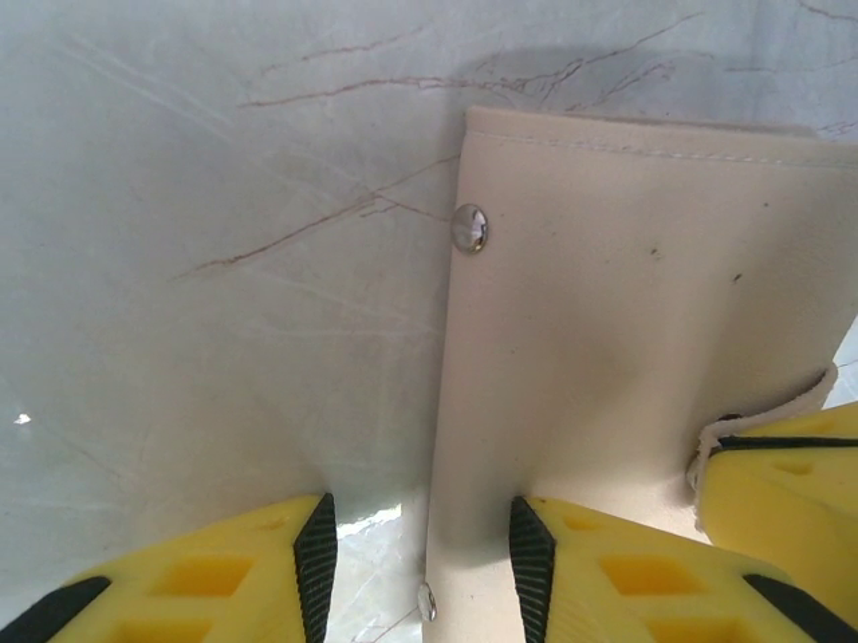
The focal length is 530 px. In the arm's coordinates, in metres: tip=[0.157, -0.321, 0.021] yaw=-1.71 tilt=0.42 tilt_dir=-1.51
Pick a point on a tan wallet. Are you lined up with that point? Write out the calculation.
Tan wallet: at (644, 308)
Where the gripper would land: (425, 522)
Error right in the picture ~ 0.030 m
Error up in the picture ~ 0.040 m
Picture right, in the arm's axes = (cos(yaw), sin(yaw)) = (cos(-1.71), sin(-1.71)) = (-0.139, -0.990)
Picture up, in the arm's axes = (-sin(yaw), cos(yaw)) = (0.990, -0.139)
Move = error right * picture right + error up * picture up = 0.030 * (-0.139, -0.990) + 0.040 * (0.990, -0.139) = (0.035, -0.035) m
Target = tip + move = (0.157, -0.321) + (0.035, -0.035) = (0.192, -0.356) m
Length of the move = sqrt(0.035**2 + (-0.035)**2) = 0.049 m
Lined up (within 0.02 m)? 0.049 >= 0.02, so no
